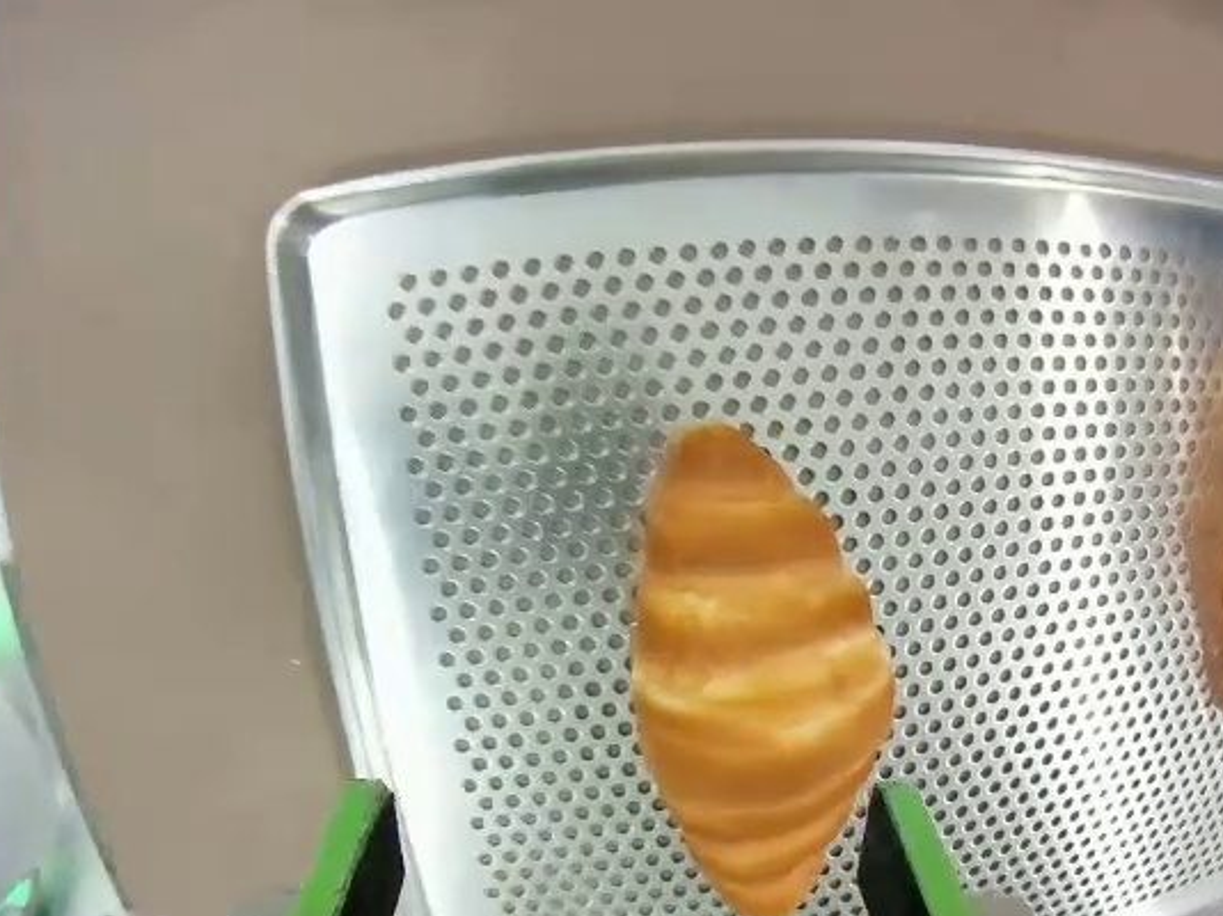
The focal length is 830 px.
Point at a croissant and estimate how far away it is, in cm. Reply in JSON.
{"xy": [763, 676], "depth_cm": 19.1}
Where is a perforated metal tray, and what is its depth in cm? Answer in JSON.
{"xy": [999, 353], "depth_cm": 21.7}
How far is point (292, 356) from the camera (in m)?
0.197
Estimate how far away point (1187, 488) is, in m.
0.235
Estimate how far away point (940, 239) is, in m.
0.210
